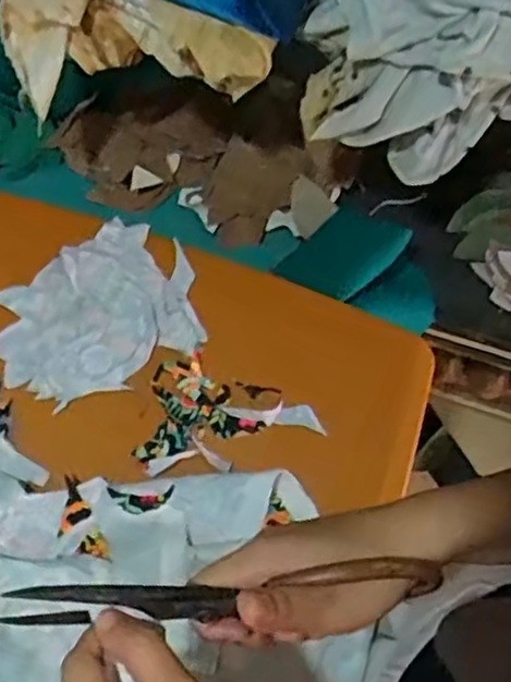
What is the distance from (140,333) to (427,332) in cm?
31.7

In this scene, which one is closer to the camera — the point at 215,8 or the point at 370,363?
the point at 215,8

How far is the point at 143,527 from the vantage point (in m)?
0.55

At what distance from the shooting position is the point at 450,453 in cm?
131.1

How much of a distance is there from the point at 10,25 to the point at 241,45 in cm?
20.2

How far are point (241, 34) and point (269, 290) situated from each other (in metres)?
0.22

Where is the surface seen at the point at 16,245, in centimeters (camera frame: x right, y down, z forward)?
(-22.6, -9.0, 69.1)

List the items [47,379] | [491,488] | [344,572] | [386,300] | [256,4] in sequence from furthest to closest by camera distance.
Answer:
[386,300] → [47,379] → [256,4] → [491,488] → [344,572]

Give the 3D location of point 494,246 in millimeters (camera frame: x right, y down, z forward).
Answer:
(246, -98, 780)

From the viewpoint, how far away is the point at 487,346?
772 millimetres

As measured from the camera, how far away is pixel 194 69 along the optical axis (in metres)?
0.60

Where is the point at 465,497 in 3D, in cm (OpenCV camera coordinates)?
(10.2, 7.6, 36.5)

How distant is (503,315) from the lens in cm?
75.7

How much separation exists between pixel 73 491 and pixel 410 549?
0.30 m

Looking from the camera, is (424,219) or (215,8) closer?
(215,8)

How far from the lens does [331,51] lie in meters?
0.59

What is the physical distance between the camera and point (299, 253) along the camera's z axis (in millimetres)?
781

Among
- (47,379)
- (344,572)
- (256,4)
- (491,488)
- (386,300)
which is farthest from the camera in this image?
(386,300)

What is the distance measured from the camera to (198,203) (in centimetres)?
82.3

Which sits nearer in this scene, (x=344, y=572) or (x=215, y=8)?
(x=344, y=572)

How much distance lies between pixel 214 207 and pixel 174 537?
391mm

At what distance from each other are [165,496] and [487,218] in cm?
45.1

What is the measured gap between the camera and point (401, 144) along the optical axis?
0.62 m
